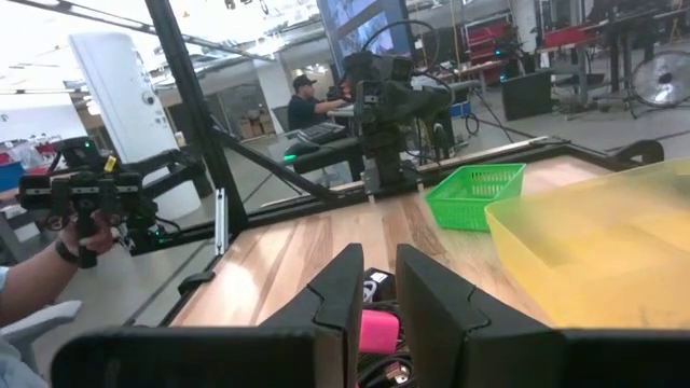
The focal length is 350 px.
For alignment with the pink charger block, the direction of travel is right.
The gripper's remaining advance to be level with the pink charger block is 15.2 cm.
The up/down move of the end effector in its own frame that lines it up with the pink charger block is 16.3 cm down.
